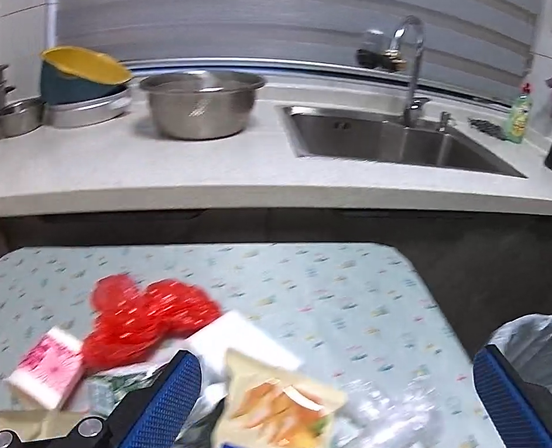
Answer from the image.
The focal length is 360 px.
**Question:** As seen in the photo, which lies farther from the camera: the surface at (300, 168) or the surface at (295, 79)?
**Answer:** surface at (295, 79)

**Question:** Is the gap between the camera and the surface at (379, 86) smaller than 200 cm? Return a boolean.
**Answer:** true

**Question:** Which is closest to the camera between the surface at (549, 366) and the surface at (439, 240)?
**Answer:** surface at (549, 366)

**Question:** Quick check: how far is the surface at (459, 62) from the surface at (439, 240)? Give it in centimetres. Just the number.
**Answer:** 79.2

